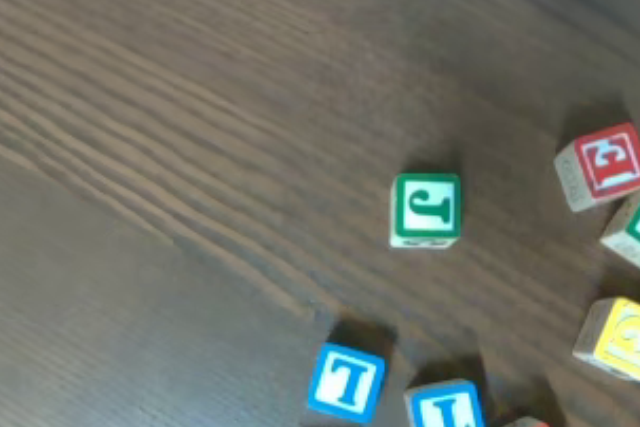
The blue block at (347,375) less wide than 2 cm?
No.
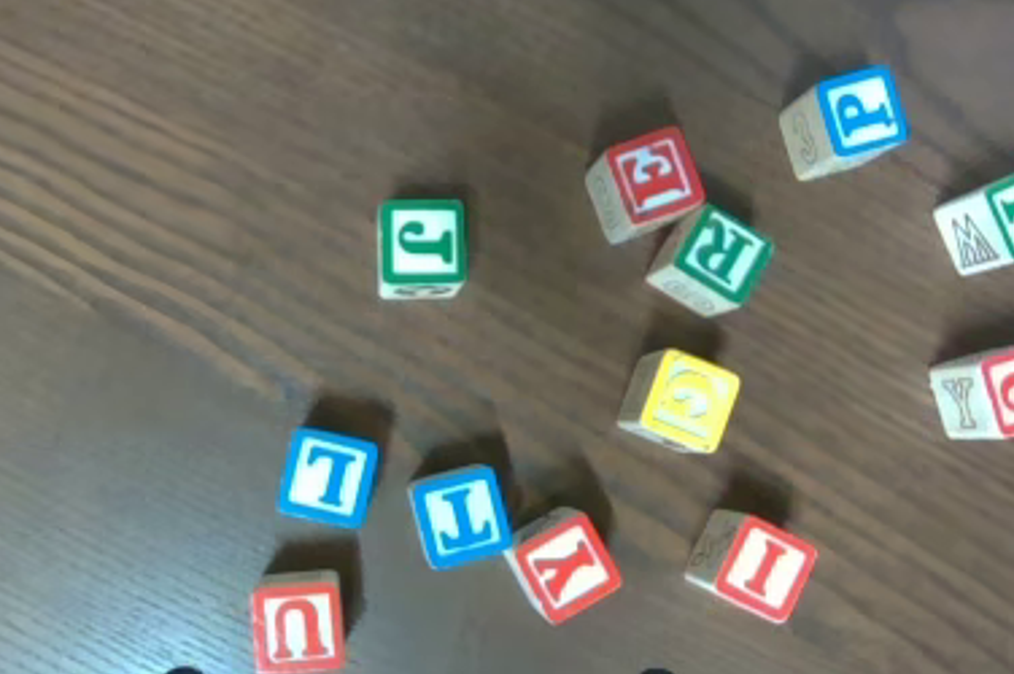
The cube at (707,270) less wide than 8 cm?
Yes.
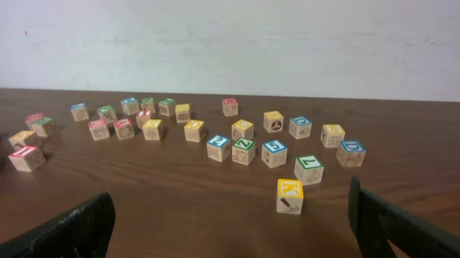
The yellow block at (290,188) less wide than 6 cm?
Yes.
